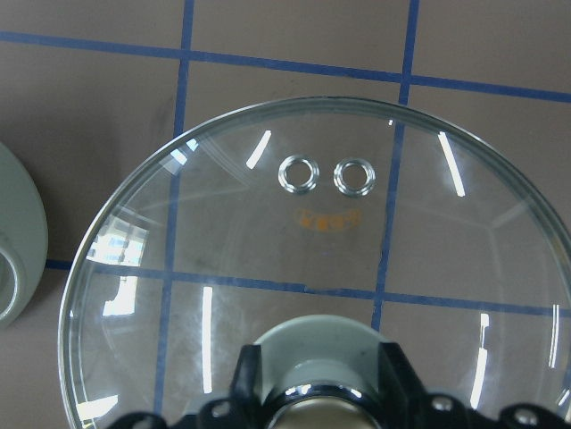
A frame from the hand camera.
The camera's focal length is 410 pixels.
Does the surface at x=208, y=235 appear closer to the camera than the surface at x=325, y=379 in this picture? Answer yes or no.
no
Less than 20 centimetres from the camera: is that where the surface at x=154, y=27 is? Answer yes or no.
no
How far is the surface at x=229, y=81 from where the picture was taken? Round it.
44 centimetres
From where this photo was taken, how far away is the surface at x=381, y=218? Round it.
44 centimetres
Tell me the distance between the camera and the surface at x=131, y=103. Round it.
44 centimetres
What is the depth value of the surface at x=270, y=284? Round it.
45 centimetres
